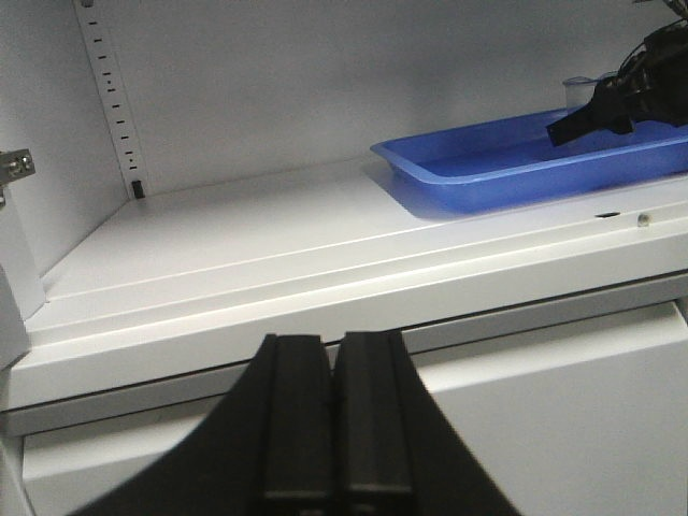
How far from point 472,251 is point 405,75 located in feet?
1.45

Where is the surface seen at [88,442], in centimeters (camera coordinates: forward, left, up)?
(31.4, 14.3, -12.1)

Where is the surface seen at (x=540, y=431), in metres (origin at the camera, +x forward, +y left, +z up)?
(0.336, -0.130, -0.123)

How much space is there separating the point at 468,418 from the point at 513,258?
0.336 feet

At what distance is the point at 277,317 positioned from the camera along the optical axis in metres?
0.30

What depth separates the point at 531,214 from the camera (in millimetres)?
374

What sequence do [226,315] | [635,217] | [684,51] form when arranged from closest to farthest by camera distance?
[226,315]
[635,217]
[684,51]

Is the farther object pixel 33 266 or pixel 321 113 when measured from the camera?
pixel 321 113

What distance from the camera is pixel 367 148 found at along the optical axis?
73.0 centimetres

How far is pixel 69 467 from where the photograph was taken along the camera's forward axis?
310 mm

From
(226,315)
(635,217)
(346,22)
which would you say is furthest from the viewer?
(346,22)

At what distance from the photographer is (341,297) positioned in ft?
1.01

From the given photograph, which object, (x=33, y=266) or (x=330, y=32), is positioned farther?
(x=330, y=32)

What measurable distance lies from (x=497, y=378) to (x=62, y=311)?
0.27m

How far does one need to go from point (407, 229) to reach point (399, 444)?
313 millimetres

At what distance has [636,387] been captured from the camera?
0.34m

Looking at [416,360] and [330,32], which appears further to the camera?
[330,32]

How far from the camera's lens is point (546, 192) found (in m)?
0.40

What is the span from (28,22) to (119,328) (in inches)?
13.54

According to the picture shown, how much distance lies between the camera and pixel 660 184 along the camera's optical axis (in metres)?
0.40

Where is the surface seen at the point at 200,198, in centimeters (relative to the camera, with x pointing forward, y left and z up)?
(63.1, 15.6, 4.4)

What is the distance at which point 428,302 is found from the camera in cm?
31.1

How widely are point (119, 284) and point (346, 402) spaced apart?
0.33 m
